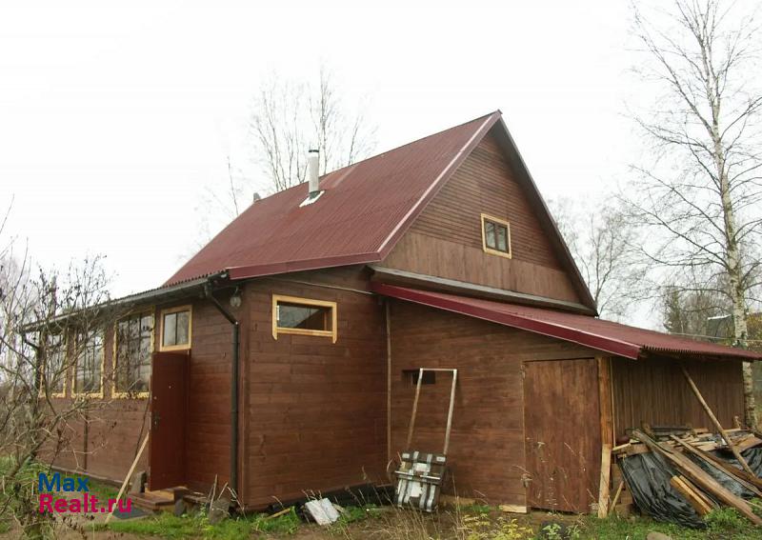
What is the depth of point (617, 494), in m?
7.547
